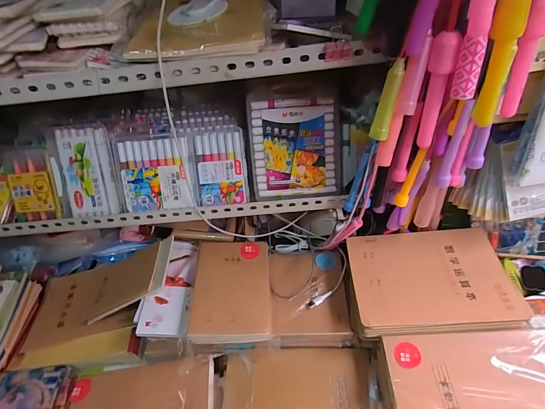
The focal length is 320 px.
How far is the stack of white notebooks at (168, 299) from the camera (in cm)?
66.2
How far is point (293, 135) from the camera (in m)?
0.589
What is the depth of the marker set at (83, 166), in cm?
60.8
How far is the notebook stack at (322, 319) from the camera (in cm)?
65.6
